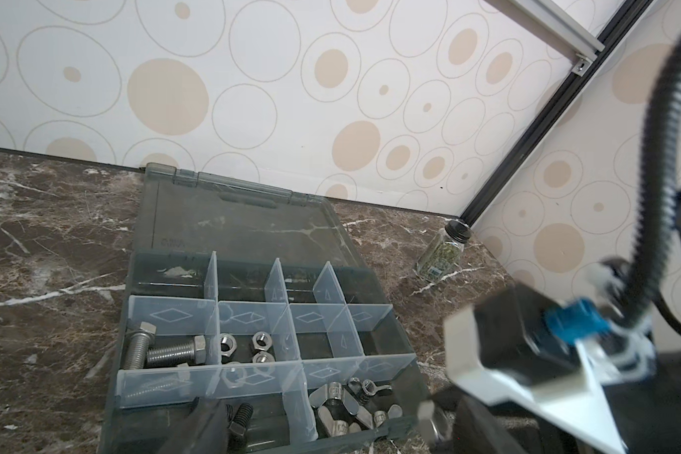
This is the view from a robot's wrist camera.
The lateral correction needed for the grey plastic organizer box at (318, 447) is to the left.
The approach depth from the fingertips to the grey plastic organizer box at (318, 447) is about 0.110 meters.
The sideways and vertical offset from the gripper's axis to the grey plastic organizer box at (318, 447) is 0.014 meters to the left and 0.188 meters down.
